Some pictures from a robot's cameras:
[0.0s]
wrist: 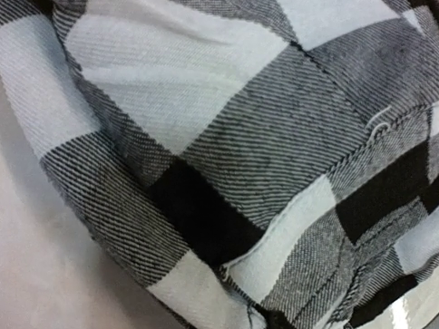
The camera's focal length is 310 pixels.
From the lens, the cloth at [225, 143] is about 74 mm away.
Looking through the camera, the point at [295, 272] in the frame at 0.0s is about 86 mm away.
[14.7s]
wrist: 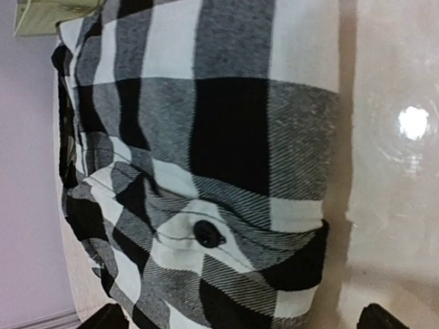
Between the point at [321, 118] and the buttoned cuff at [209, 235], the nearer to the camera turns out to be the point at [321, 118].
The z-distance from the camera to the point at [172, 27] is 134 mm.
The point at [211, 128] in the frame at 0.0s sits 73 mm from the camera.
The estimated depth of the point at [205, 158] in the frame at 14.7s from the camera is 121 mm.
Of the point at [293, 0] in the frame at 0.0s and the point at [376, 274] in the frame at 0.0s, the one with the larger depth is the point at [376, 274] in the frame at 0.0s.
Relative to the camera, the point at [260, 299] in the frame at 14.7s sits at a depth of 112 mm.
